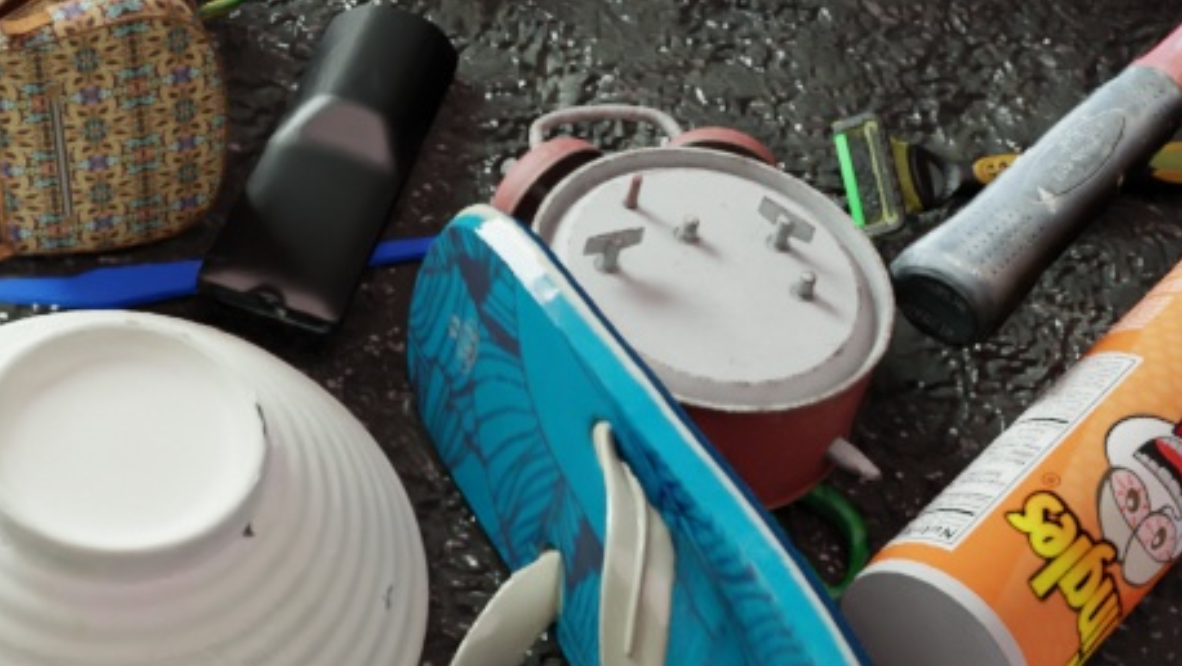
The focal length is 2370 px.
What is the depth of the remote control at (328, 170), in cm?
74.8
